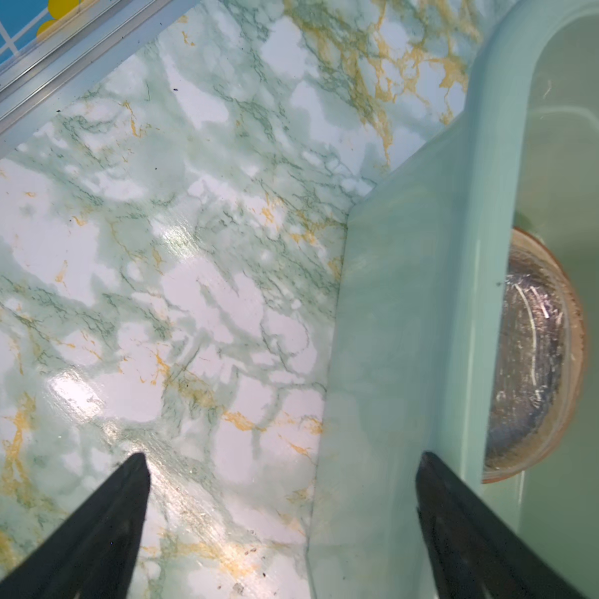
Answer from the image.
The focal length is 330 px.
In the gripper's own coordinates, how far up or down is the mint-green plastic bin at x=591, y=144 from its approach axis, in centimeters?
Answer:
7.0 cm up.
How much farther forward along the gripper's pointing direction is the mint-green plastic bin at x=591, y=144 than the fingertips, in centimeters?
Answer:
11.6 cm.
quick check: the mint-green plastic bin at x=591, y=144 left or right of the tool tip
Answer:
Right.
